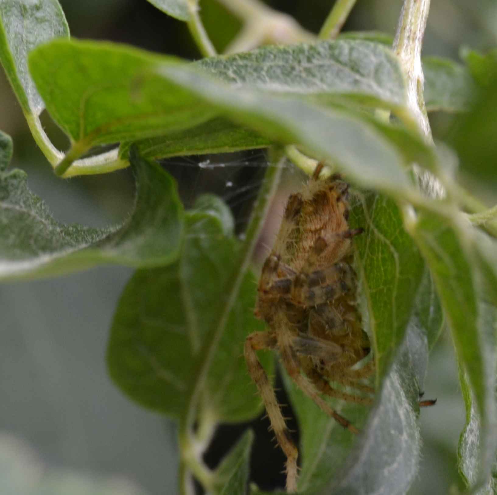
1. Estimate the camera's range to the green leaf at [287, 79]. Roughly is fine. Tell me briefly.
Relative to the camera, the green leaf at [287, 79] sits at a depth of 3 in.
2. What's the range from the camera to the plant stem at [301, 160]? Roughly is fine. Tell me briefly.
Along the camera's viewing axis, the plant stem at [301, 160] is 3 in out.
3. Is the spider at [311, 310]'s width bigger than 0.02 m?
No.
